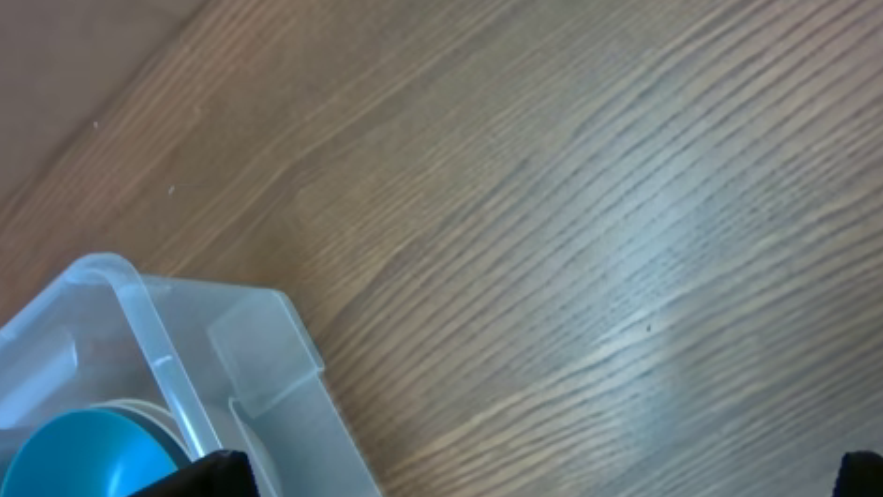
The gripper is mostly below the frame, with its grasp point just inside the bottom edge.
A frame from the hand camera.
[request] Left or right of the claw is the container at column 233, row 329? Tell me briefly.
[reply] Left.
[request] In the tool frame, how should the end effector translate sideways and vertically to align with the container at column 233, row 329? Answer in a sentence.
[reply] You'd move 0.219 meters left and 0.152 meters down.
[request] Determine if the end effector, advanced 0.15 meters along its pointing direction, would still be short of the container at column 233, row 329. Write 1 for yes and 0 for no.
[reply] 1
